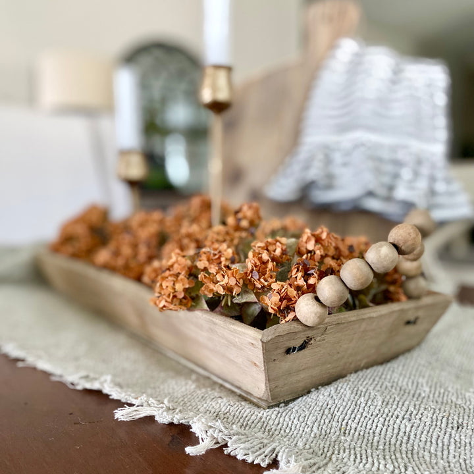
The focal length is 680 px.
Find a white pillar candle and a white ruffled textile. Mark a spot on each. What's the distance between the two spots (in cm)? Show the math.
White pillar candle: at (128, 108), depth ~ 89.0 cm
White ruffled textile: at (374, 137), depth ~ 81.1 cm
Offset across the image ~ 31.1 cm
Depth offset = 89.0 - 81.1 = 7.9 cm
Straight-line distance = sqrt(offset across the image**2 + depth offset**2) = sqrt(31.1**2 + 7.9**2) = 32.1 cm
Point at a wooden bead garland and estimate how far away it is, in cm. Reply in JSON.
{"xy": [378, 262], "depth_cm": 50.3}
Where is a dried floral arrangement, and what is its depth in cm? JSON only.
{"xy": [224, 259], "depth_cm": 55.3}
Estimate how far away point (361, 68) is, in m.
0.853
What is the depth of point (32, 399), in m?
0.563
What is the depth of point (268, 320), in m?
0.533
